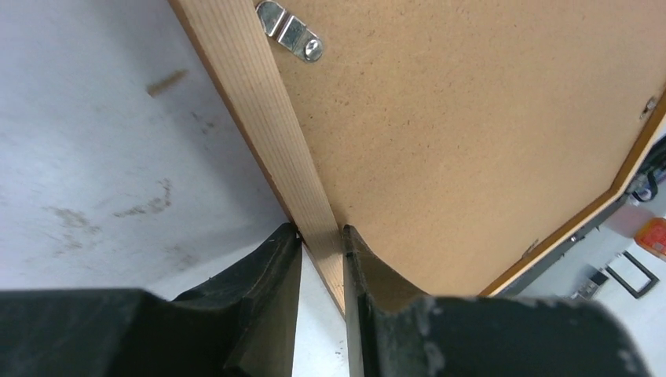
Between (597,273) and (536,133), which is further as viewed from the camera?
(597,273)

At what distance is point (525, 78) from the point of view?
7.13 inches

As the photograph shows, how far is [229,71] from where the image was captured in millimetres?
95

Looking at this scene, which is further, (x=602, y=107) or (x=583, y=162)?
(x=583, y=162)

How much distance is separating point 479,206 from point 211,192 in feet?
0.611

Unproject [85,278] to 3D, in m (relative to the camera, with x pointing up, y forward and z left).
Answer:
(-0.029, 0.115, 0.084)

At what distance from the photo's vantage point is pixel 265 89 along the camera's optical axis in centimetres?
10.3

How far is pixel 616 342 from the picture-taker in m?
0.030

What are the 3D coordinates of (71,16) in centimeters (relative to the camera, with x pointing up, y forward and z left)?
(4.0, 7.6, 5.8)

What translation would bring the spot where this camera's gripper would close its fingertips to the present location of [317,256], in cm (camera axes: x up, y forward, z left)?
(-1.3, 1.1, 0.1)

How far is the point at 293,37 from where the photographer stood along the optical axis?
10.3 centimetres

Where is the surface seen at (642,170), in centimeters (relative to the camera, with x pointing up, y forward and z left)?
(2.8, 43.1, -40.0)

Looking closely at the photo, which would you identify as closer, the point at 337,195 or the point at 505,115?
the point at 337,195

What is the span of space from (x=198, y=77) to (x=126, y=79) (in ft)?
0.059

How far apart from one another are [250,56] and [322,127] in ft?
0.134

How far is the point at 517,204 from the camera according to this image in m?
0.270

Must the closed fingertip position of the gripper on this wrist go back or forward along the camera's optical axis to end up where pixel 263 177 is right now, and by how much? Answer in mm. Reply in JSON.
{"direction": "back", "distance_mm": 19}

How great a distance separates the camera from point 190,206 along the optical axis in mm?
120

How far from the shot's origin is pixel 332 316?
225mm

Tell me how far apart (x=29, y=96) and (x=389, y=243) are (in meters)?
0.167

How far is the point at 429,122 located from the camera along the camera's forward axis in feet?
0.524

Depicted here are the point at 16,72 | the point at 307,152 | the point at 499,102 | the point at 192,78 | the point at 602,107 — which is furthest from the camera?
the point at 602,107

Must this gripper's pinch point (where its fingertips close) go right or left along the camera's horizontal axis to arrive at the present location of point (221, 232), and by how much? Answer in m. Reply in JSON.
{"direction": "left", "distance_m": 0.039}

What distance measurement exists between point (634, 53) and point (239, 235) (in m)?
0.290

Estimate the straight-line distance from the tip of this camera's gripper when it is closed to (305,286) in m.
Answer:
0.053

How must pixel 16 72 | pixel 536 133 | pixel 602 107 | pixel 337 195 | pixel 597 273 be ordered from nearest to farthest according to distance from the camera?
pixel 16 72
pixel 337 195
pixel 536 133
pixel 602 107
pixel 597 273

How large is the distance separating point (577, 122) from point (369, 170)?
0.625 feet
